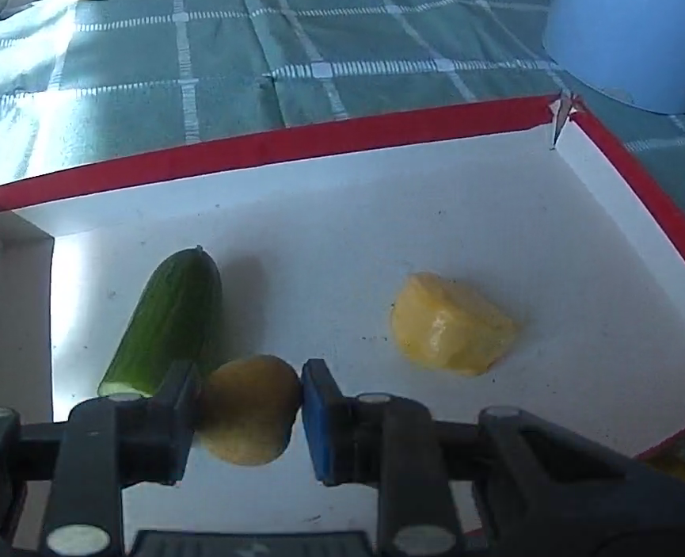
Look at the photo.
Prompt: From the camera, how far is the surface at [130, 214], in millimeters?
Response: Around 262 millimeters.

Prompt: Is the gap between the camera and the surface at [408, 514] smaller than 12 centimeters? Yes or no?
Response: Yes

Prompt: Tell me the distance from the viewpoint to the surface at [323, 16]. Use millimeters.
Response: Looks like 446 millimeters.

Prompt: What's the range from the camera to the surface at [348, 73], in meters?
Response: Roughly 0.379 meters from the viewpoint.

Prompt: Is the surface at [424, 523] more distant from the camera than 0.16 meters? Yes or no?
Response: No

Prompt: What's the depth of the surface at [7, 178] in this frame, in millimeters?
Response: I'd estimate 283 millimeters.

